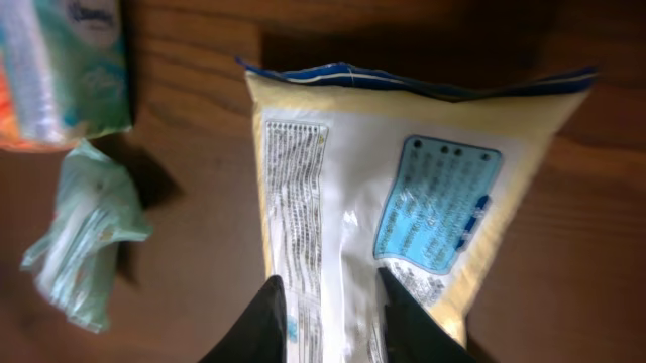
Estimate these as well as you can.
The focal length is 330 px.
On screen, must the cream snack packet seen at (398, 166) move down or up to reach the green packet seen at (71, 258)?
down

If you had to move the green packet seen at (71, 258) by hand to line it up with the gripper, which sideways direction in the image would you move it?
right

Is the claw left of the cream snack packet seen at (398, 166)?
yes

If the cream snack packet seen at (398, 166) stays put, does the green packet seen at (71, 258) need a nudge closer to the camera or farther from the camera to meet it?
closer

